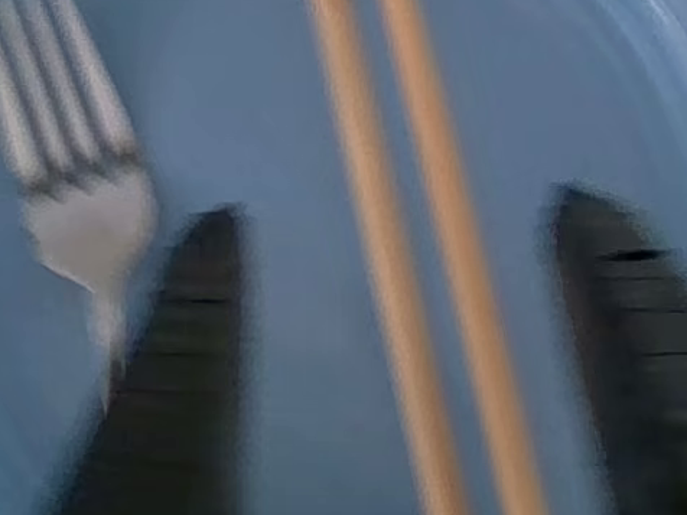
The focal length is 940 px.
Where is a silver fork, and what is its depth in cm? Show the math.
Pixel: (64, 126)
Opposite edges: (22, 194), (139, 158)
Apparent size = sqrt((139 - 22)^2 + (194 - 158)^2) = 122 px
Actual size: about 2.6 cm
Depth = focal length * actual size / apparent size = 940 * 2.6 / 122 = 20.0 cm
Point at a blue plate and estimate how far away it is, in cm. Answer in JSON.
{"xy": [615, 80], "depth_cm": 21.2}
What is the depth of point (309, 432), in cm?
20.1
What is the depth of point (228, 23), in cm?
21.7
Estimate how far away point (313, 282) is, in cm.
20.8
